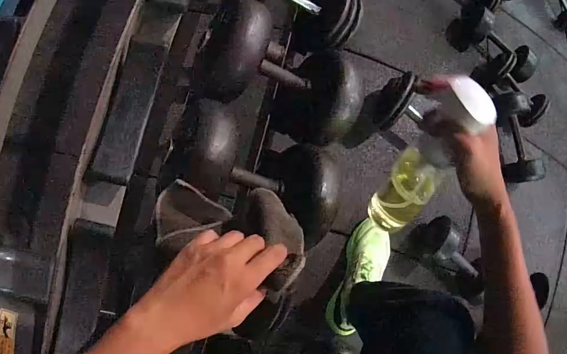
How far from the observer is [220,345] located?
0.67 m

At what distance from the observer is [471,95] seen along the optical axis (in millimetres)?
320

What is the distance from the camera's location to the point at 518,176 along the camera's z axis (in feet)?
3.10

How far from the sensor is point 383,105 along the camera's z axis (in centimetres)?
95.2

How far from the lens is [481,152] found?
32.4 centimetres

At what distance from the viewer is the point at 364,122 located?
37.05 inches

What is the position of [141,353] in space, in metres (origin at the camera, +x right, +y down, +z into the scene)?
(-0.123, 0.155, 0.271)

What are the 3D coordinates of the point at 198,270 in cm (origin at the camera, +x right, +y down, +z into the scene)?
(-7.6, 8.4, 31.2)

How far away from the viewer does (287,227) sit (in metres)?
0.42

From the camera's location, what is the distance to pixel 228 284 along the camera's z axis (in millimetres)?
309

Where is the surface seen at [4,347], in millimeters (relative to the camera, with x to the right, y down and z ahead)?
(-326, 191, 294)

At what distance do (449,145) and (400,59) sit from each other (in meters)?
0.78

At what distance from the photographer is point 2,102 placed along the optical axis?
11.06 inches
